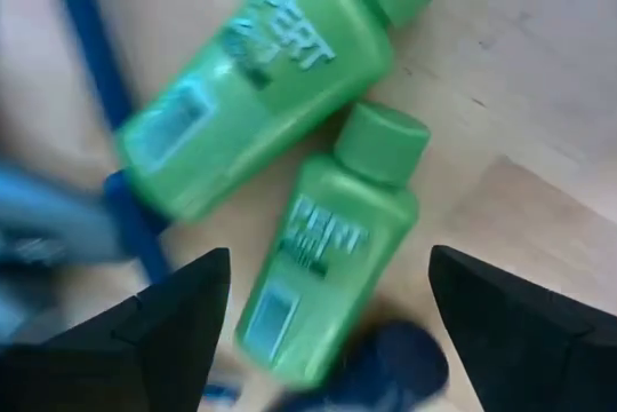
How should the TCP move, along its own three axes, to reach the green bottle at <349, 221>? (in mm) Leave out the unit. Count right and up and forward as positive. [+2, +17, -6]
